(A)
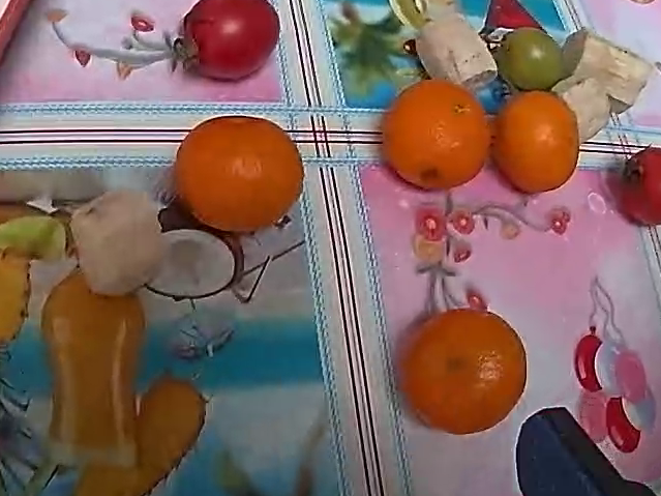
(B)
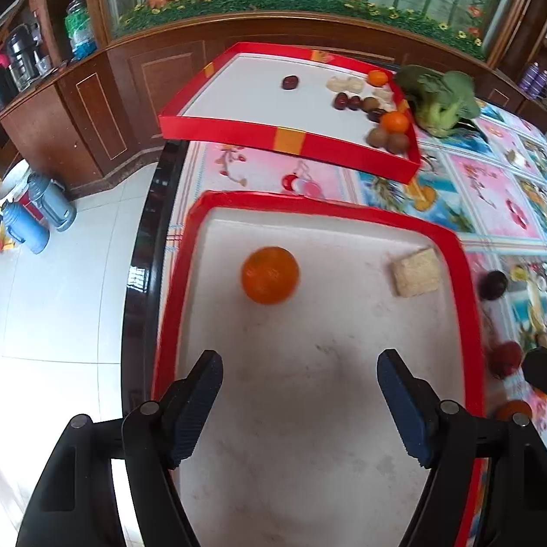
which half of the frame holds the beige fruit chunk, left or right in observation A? left
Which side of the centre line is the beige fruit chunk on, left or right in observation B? right
